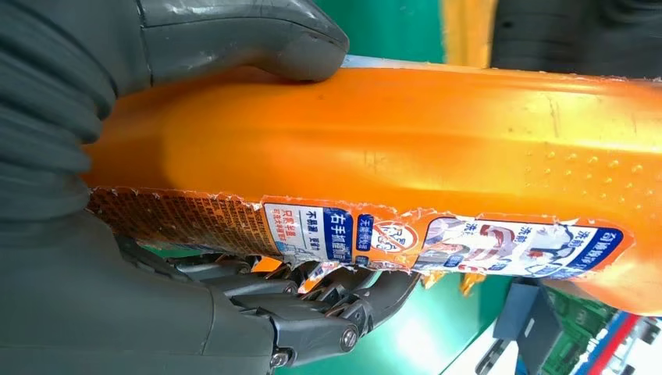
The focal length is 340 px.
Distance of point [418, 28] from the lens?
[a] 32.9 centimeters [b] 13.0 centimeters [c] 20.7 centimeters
a
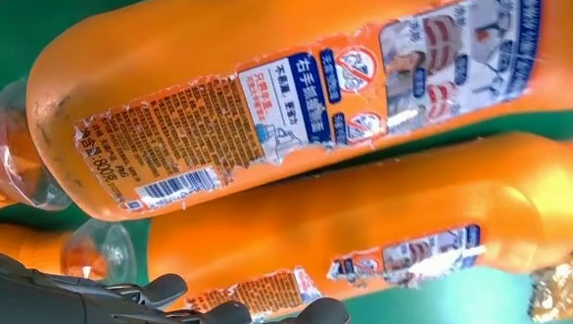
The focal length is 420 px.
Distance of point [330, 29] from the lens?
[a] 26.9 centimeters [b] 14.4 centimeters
b
